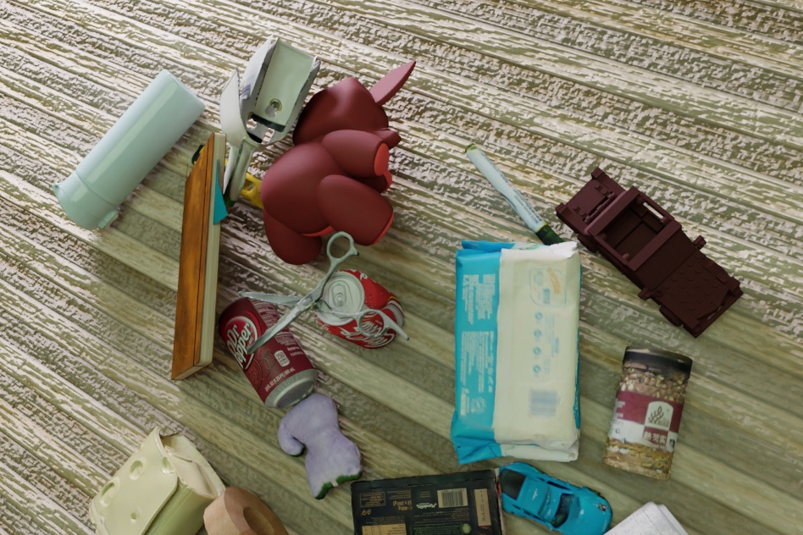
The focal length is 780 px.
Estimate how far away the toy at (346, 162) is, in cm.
78.5
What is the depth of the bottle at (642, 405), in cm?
66.6
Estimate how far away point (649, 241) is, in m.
0.66
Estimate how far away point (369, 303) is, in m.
0.72
